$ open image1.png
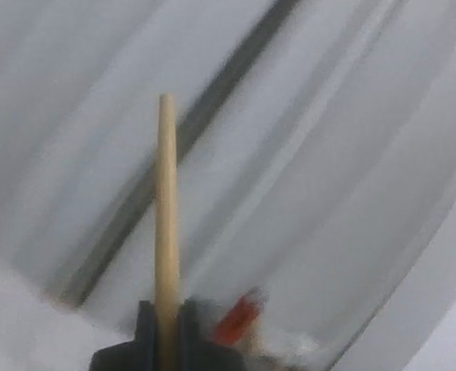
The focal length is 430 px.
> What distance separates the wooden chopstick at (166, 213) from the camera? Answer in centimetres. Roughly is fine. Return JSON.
{"estimate_cm": 14}
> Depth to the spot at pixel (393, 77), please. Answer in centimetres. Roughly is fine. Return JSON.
{"estimate_cm": 139}
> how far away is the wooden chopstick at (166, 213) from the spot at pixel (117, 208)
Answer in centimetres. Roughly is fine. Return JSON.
{"estimate_cm": 104}
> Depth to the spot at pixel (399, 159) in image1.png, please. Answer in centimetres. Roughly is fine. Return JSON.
{"estimate_cm": 150}
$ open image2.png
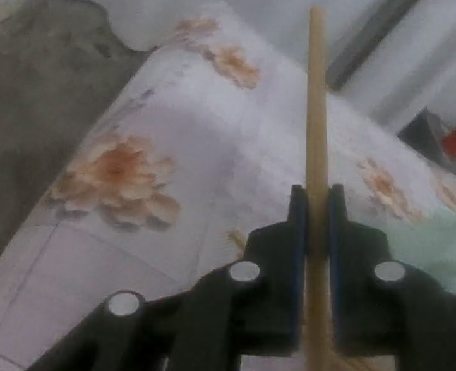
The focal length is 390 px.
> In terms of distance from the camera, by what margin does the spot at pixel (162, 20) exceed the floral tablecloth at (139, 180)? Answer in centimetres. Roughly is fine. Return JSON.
{"estimate_cm": 85}
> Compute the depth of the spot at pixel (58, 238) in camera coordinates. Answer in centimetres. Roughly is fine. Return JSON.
{"estimate_cm": 23}
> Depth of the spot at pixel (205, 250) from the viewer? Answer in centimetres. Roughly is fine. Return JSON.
{"estimate_cm": 28}
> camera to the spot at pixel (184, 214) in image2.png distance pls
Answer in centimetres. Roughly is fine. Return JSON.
{"estimate_cm": 29}
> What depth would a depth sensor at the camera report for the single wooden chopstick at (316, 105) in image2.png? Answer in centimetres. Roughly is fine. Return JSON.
{"estimate_cm": 14}
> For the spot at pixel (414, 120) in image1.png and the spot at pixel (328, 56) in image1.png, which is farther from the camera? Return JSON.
{"estimate": "spot at pixel (414, 120) in image1.png"}
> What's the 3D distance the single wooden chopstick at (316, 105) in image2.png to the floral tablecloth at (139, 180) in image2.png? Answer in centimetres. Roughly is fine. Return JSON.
{"estimate_cm": 18}
